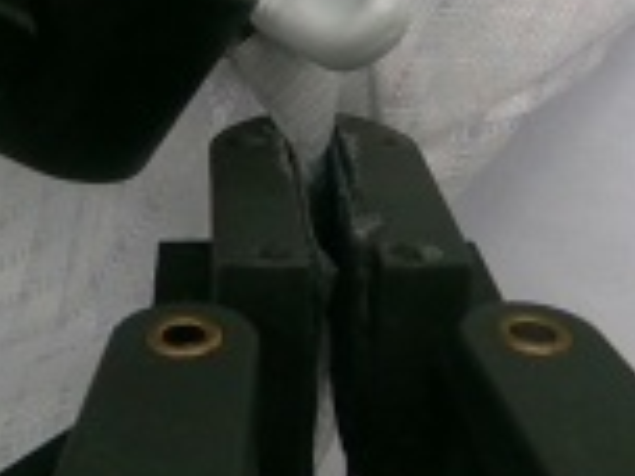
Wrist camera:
point (628,135) depth estimate	16.6 centimetres
point (561,277) depth estimate	15.0 centimetres
point (595,377) depth estimate	6.8 centimetres
point (31,152) depth estimate	8.4 centimetres
point (620,106) depth estimate	17.0 centimetres
point (89,64) depth estimate	7.6 centimetres
point (461,244) depth from viewpoint	7.9 centimetres
